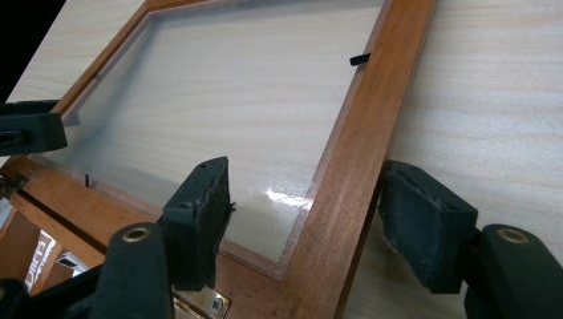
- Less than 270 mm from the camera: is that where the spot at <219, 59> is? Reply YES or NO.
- YES
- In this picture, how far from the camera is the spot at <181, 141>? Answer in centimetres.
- 20 cm
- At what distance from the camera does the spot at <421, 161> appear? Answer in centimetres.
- 12 cm
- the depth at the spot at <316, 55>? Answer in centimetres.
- 17 cm
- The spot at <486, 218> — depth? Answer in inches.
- 4 in
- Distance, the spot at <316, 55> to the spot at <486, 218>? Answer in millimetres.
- 119 mm
